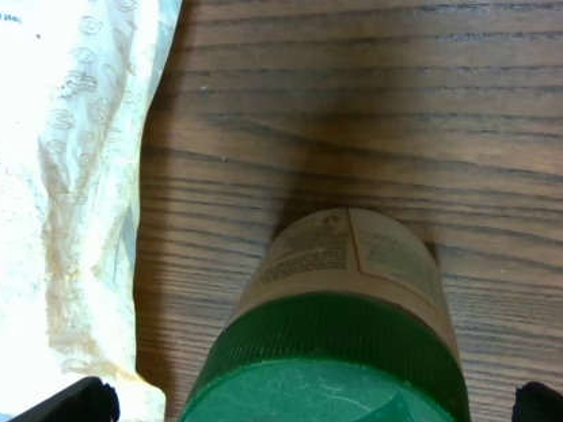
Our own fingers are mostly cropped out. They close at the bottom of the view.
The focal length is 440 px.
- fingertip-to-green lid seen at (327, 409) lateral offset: 0.1 cm to the right
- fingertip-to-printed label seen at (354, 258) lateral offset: 0.8 cm to the right
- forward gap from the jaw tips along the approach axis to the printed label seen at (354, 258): 3.0 cm
